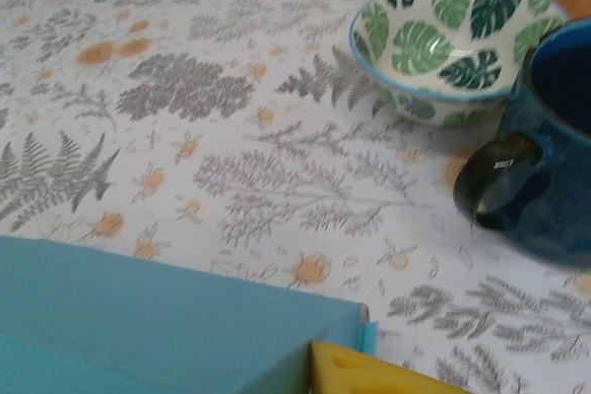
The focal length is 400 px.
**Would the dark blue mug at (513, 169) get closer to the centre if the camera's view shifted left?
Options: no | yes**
no

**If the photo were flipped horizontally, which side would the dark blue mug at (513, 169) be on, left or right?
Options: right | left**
left

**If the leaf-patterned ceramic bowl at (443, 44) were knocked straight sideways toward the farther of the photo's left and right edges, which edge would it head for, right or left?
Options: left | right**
left

